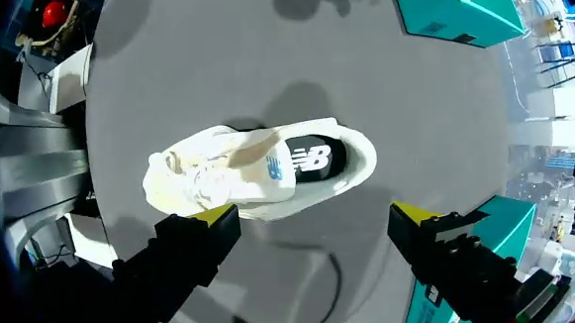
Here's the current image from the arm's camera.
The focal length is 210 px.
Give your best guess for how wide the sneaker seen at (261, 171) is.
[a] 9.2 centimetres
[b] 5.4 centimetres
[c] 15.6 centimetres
[a] 9.2 centimetres
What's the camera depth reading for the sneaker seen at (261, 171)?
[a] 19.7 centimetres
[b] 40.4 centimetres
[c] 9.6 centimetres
[a] 19.7 centimetres
